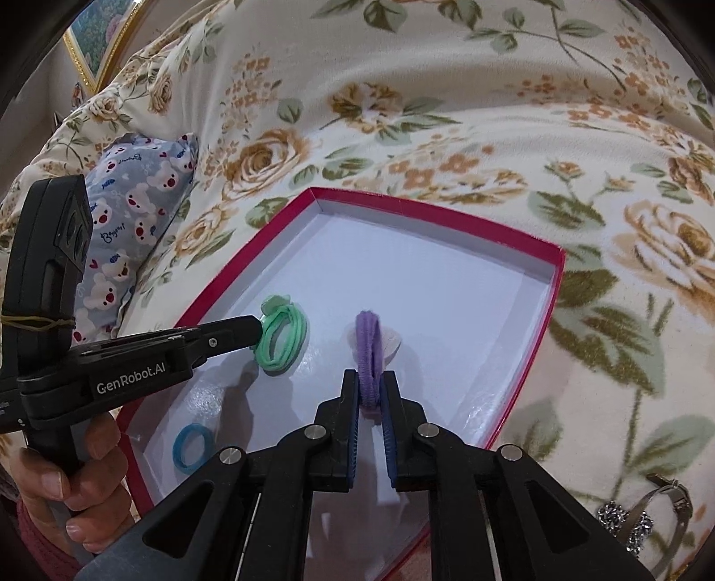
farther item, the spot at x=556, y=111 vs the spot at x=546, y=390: The spot at x=556, y=111.
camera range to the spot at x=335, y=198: 22.3cm.
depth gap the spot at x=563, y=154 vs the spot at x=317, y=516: 7.7cm.
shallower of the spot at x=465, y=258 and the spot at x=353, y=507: The spot at x=353, y=507.
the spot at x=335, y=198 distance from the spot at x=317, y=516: 22.9cm.
